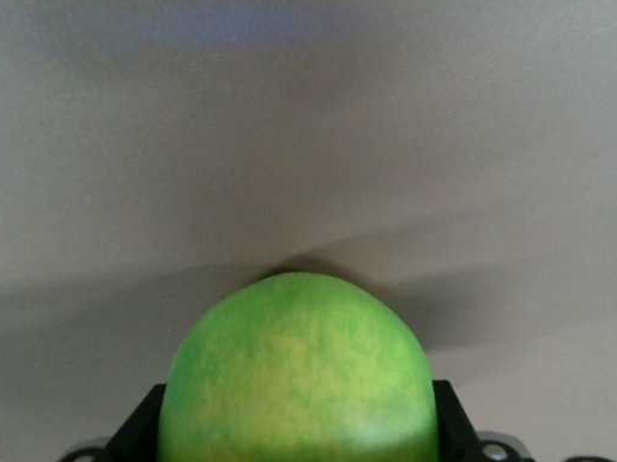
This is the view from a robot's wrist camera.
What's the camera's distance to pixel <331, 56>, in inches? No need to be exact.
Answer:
5 in
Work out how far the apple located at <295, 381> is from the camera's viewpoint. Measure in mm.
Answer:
108 mm
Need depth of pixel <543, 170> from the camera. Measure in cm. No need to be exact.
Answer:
13 cm
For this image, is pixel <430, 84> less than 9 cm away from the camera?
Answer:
no
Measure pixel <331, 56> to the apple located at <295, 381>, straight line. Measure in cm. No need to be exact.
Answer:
8 cm
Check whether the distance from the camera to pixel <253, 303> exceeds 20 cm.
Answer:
no
